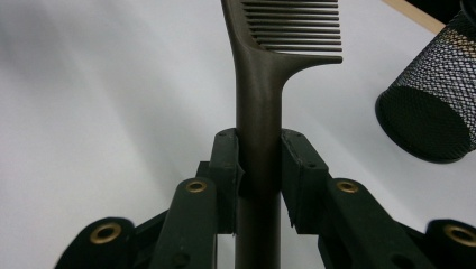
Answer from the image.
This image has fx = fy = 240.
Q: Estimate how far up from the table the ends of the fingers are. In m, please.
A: about 0.059 m
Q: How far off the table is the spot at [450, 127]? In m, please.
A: about 0.035 m
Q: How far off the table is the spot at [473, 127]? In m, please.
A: about 0.042 m
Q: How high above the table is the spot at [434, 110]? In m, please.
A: about 0.040 m
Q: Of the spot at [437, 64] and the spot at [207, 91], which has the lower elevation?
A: the spot at [207, 91]
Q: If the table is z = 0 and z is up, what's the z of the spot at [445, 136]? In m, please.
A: about 0.025 m
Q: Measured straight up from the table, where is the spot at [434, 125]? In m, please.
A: about 0.030 m
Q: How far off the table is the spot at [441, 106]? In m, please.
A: about 0.045 m
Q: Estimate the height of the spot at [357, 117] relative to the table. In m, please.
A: about 0.000 m
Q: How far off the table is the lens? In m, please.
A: about 0.156 m
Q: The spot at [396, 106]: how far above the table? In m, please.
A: about 0.020 m
